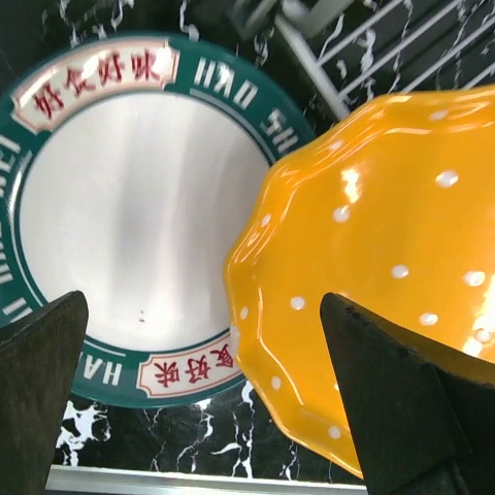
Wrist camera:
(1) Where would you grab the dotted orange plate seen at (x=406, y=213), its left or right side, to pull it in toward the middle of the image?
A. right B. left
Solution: B
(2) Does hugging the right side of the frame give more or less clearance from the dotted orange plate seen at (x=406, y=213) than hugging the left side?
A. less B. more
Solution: A
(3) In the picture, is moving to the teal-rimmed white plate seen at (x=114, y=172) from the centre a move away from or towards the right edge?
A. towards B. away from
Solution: B
